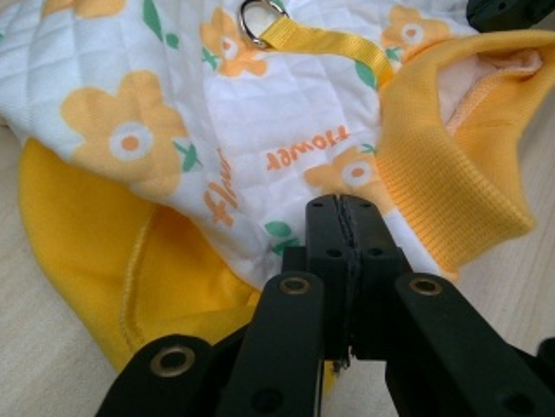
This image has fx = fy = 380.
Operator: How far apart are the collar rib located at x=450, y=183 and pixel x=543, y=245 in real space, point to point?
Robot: 8.3 cm
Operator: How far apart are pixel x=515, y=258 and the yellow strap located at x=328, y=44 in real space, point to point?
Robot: 10.4 cm
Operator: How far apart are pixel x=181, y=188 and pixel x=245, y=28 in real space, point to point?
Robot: 7.9 cm
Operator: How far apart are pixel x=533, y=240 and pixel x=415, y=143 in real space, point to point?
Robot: 8.4 cm
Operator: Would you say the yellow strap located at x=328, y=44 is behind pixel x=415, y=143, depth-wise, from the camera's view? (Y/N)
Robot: Y
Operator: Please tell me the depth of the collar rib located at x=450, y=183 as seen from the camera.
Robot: 8.7 cm
